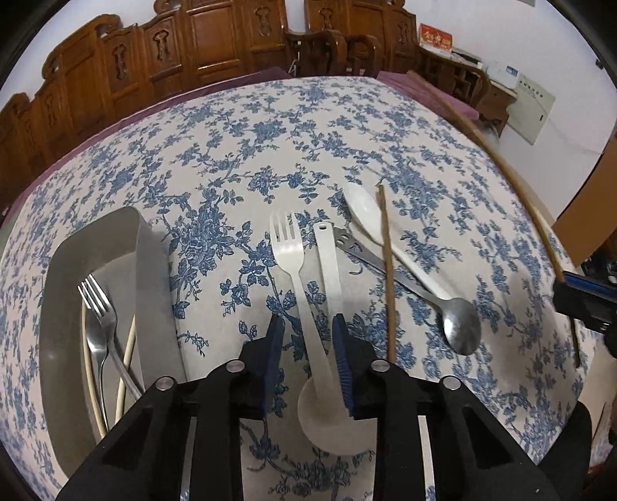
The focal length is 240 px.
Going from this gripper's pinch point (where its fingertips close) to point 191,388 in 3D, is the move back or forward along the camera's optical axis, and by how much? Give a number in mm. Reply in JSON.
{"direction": "back", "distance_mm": 62}

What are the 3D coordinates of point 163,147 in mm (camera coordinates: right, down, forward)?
(-226, -180, 289)

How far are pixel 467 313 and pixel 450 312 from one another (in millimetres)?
21

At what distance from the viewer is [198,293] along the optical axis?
0.17 meters

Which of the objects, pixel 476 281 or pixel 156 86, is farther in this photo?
pixel 156 86

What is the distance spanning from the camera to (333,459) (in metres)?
0.11

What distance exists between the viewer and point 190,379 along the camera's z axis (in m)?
0.14

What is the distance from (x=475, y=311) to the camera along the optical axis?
0.16 meters

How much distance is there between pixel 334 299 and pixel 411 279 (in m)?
0.07

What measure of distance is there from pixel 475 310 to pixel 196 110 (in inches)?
21.21

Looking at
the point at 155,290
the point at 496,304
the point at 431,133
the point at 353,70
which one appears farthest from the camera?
the point at 353,70

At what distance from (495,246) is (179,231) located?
1.078ft

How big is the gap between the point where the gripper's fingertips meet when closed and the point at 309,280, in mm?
52

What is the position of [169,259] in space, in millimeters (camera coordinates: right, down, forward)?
(-124, -2, 185)

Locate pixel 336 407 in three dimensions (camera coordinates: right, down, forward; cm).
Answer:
(1.7, 8.7, 12.1)

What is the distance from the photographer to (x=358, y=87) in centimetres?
43.2

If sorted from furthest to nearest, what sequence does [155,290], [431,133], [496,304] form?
[431,133] → [496,304] → [155,290]

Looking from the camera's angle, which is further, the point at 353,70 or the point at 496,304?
the point at 353,70

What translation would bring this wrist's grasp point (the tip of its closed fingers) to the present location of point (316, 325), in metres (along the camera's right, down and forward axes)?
(0.005, 0.007, 0.022)

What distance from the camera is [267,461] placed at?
109mm

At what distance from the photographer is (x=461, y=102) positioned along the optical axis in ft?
2.44

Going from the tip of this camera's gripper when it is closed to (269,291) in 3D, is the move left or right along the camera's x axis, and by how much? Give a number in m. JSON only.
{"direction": "left", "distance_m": 0.028}

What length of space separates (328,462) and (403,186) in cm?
26.4

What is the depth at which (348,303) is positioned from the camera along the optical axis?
0.554 ft

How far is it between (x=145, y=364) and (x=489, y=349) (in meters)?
0.24

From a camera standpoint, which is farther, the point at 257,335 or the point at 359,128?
the point at 359,128

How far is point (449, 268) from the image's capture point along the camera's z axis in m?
0.19
